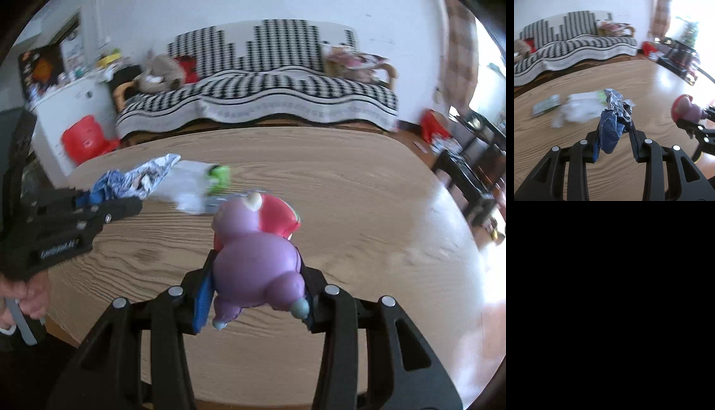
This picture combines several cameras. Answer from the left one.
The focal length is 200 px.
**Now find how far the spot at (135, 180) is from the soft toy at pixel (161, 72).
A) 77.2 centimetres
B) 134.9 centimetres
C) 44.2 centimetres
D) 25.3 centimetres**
B

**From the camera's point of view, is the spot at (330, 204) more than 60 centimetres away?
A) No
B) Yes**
A

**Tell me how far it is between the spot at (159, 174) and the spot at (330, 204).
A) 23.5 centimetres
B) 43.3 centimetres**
A

